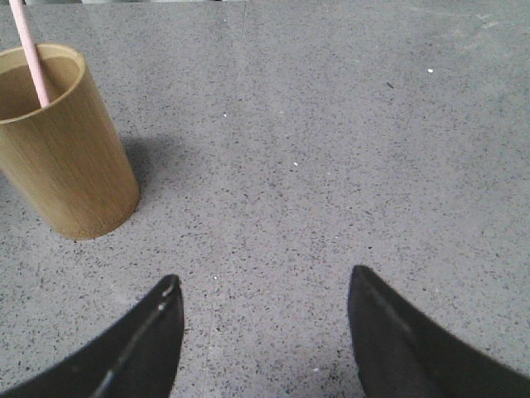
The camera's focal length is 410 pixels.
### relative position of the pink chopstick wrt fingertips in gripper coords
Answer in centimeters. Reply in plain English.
In the tool frame, the pink chopstick is offset from the fingertips by 16.0 cm left, 6.4 cm up and 19.1 cm forward.

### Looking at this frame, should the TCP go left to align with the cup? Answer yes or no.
Yes

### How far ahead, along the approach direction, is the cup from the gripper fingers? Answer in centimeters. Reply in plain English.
The axial distance from the jaws to the cup is 15.5 cm.

